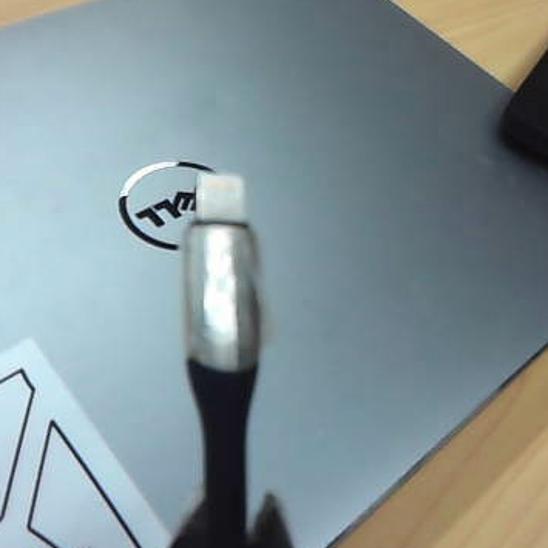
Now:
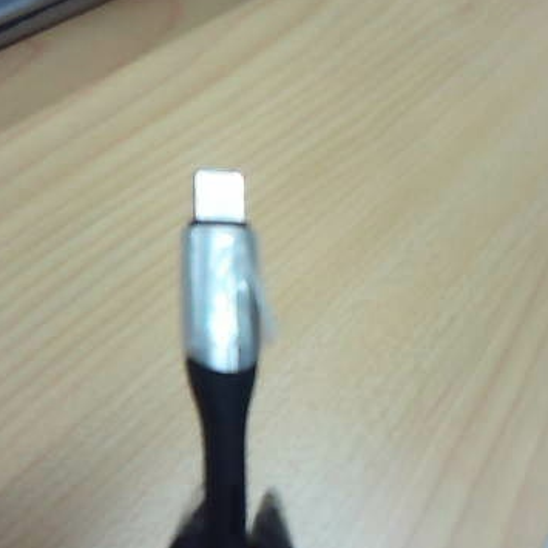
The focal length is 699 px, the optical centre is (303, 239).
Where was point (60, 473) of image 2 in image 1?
out of view
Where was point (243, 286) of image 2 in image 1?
moved
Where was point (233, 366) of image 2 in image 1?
moved
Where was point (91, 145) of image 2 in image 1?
out of view
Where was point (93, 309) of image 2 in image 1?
out of view
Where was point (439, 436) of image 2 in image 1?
out of view
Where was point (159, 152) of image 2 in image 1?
out of view
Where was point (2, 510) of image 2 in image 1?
out of view
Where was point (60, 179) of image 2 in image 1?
out of view
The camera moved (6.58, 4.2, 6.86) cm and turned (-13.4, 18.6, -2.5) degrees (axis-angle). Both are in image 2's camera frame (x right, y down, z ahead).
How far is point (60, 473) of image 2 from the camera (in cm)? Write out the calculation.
Same point in image 1: out of view, so can't triangulate
Depth ≈ 14.9 cm
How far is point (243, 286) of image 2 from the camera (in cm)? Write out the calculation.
Same point in image 1: it moved, so can't triangulate
Depth ≈ 9.0 cm
